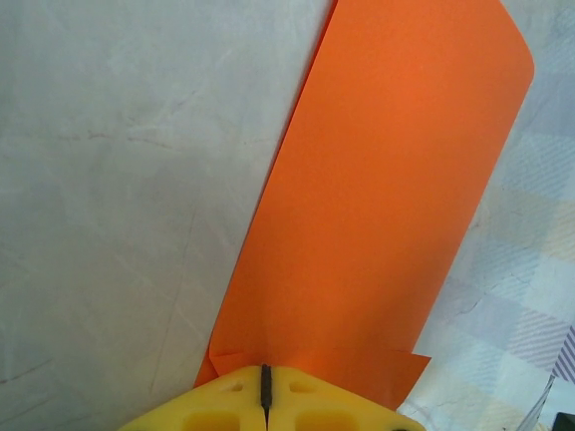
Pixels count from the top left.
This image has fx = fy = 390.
1. Using the camera on the wrist, should the hand be nudged up or down to point right at the orange paper at (416, 87)?
up
2. Please say if the orange paper at (416, 87) is on the left or right of the tool.
right
3. Report the distance the orange paper at (416, 87) lies ahead of the fingertips along the gripper's heading. (Unit: mm)
38
